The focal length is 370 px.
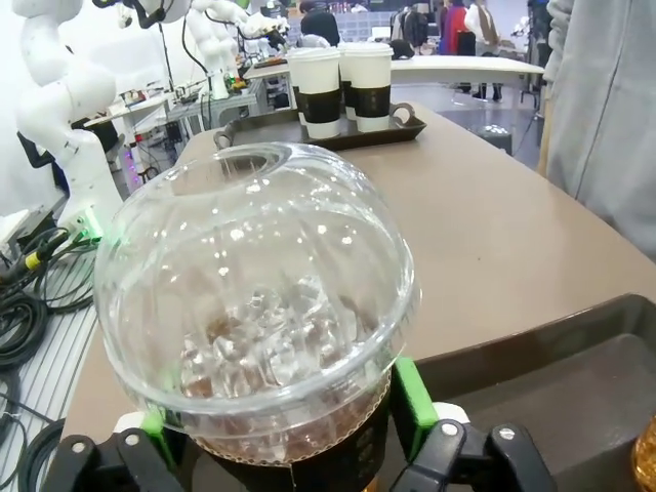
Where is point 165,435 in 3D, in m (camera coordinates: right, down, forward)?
(-0.046, 0.051, 0.090)

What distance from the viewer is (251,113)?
2.28m

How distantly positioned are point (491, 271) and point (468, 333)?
86 mm

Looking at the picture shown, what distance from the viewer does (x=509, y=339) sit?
221mm

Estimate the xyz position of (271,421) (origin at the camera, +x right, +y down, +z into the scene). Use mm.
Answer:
(-13, 37, 76)

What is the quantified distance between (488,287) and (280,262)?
0.27m

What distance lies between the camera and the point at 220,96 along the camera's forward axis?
2.17 m

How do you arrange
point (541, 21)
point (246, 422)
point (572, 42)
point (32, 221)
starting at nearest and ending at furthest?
1. point (246, 422)
2. point (572, 42)
3. point (32, 221)
4. point (541, 21)

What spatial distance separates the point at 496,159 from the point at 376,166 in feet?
0.66

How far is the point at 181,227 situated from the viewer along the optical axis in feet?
0.31

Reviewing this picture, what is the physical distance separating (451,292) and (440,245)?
0.244ft

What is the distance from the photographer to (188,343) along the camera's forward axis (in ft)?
0.28

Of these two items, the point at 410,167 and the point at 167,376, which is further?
the point at 410,167

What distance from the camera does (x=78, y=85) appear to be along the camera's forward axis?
0.60 meters

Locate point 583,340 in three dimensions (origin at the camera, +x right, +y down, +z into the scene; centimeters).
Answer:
(19.3, 6.5, 22.9)

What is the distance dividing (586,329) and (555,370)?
0.139 feet

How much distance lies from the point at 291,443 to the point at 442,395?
166mm

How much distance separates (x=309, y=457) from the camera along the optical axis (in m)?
0.09

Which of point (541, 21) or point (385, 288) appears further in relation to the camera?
point (541, 21)

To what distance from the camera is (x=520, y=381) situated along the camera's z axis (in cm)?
22.2

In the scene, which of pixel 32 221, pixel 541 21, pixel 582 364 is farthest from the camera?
pixel 541 21

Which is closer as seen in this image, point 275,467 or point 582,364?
point 275,467

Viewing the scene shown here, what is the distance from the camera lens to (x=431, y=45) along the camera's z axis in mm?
6200
